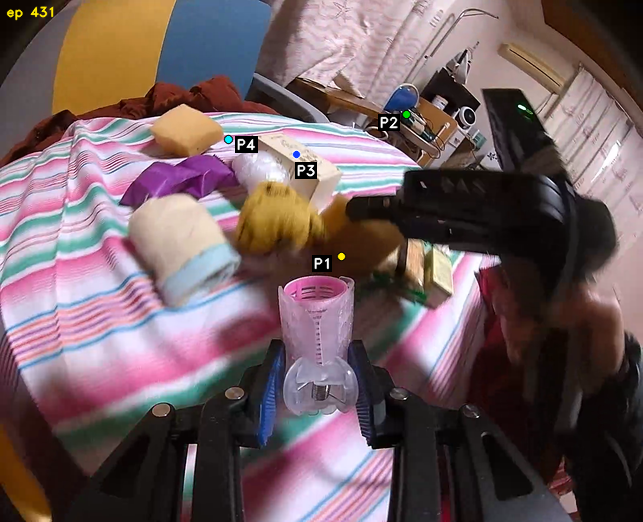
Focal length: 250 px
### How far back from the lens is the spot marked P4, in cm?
approx. 28.8 cm

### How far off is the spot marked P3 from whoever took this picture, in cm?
approx. 23.2 cm

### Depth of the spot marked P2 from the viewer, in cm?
approx. 136.9 cm

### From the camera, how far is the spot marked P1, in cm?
approx. 21.5 cm

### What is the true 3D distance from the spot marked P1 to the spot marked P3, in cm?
approx. 11.8 cm

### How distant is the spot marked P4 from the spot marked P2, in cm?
approx. 163.9 cm

